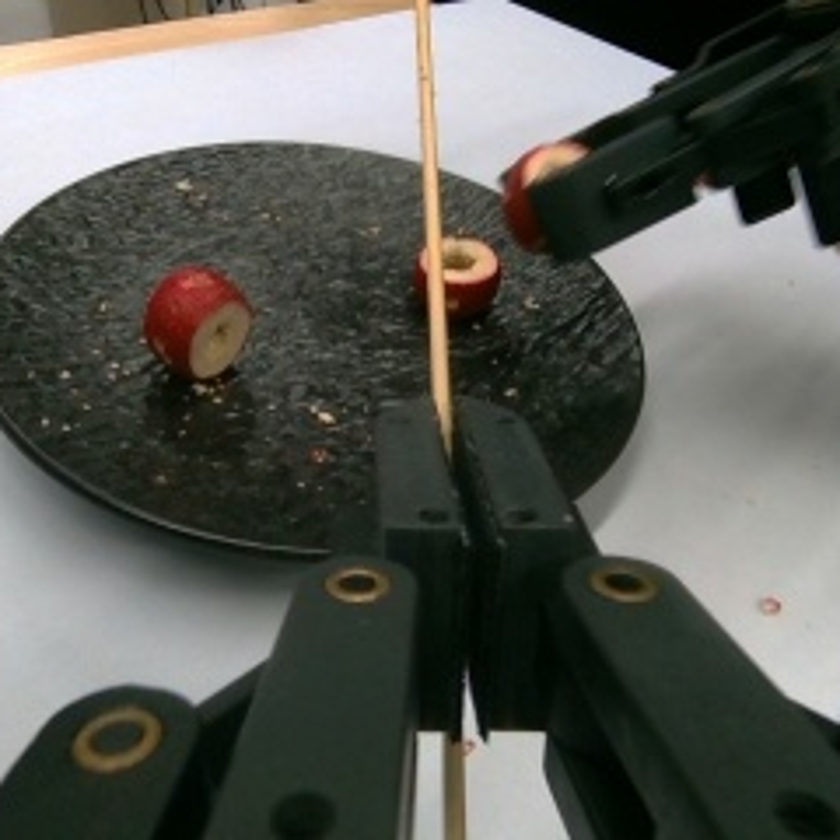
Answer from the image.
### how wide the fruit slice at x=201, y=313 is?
2.9 cm.

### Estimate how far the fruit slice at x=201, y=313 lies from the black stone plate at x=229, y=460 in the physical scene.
4.1 cm.

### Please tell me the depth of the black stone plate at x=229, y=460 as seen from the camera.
20.0 cm.

